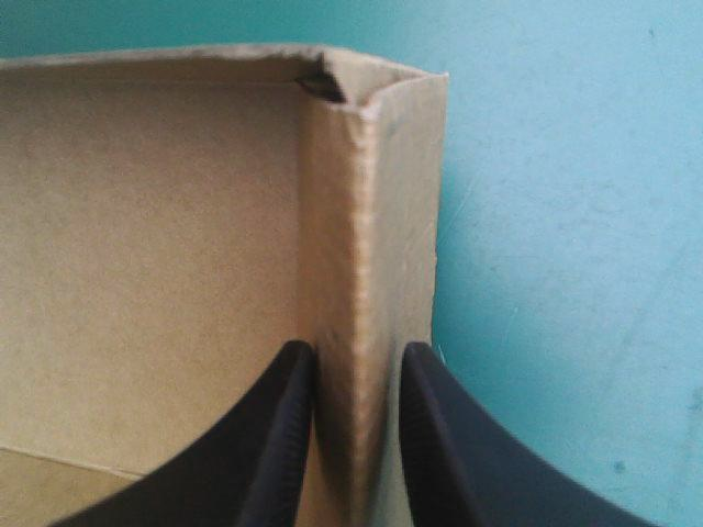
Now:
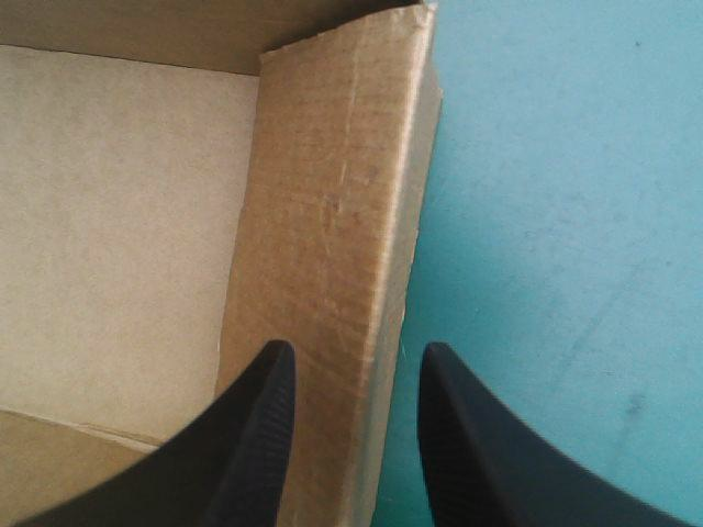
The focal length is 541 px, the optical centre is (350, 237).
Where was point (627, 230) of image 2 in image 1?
[665, 214]
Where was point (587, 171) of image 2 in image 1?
[615, 159]
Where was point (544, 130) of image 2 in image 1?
[567, 122]
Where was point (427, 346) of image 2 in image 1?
on the gripper
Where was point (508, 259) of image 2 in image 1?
[543, 253]
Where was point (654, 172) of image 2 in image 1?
[685, 154]
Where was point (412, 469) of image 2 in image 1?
hidden
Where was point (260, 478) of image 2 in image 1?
on the gripper
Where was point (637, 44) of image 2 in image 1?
[651, 33]
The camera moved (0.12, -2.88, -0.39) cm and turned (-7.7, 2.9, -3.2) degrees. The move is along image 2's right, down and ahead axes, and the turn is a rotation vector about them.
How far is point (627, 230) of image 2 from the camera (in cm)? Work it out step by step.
Same point in image 1: (665, 214)
Lens distortion: small
Corrected for the turn = (665, 214) rotated by (7.7, -2.9, 3.2) degrees = (636, 159)
Disparity in y = 159 - 230 = -71 px
Pixels from centre = 159 - 237 = -78 px
Depth = (focal length * move down - pixels from centre * move ahead) / disparity = (541 * (-2.88) - (-78) * (-0.39)) / (-71) = (-1558.08 - 30.42) / (-71) = -1588.5 / (-71) = 22.4 cm
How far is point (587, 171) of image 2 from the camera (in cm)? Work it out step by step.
Same point in image 1: (615, 159)
Lens distortion: small
Corrected for the turn = (615, 159) rotated by (7.7, -2.9, 3.2) degrees = (594, 100)
Disparity in y = 100 - 171 = -71 px
Pixels from centre = 100 - 237 = -137 px
Depth = (focal length * move down - pixels from centre * move ahead) / disparity = (541 * (-2.88) - (-137) * (-0.39)) / (-71) = (-1558.08 - 53.43) / (-71) = -1611.51 / (-71) = 22.7 cm
